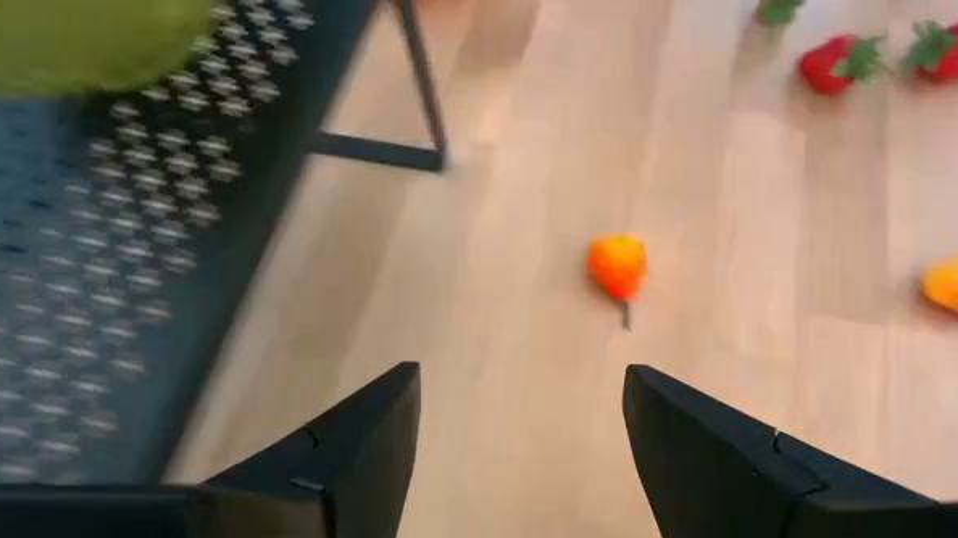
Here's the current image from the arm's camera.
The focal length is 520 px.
The orange-yellow fruit at <953, 279> sits 279 mm from the gripper's fingertips.
